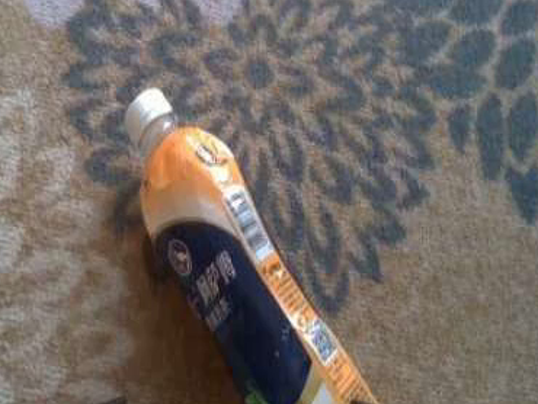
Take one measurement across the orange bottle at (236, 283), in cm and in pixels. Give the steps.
True size ≈ 5.4 cm
Opposite edges: (192, 309), (279, 259)
Size in the image = √((279 − 192)² + (309 − 259)²) = 100 px
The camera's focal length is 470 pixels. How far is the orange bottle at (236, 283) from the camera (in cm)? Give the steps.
Depth = focal length × true size ÷ size in the image = 470 × 5.4 ÷ 100 = 25.4 cm
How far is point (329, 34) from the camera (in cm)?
37.3
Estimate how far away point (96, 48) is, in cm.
33.9
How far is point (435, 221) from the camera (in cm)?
34.7
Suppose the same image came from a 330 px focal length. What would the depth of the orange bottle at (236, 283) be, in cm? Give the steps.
Depth = focal length × true size ÷ size in the image = 330 × 5.4 ÷ 100 = 17.8 cm
